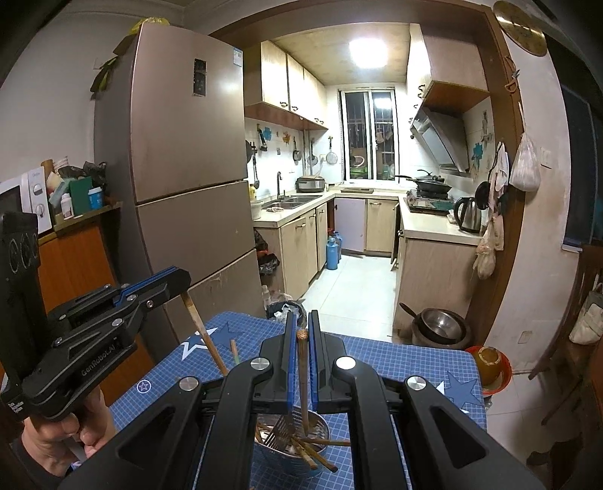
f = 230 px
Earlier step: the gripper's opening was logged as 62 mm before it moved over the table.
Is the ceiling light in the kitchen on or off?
Switched on
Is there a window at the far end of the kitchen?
Yes, there is a window on the far wall.
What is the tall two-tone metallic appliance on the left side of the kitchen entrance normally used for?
It is a refrigerator, used for keeping food and drinks cold.
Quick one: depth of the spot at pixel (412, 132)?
approximately 242.8 cm
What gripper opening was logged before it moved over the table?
The logged gripper opening was 62 mm.
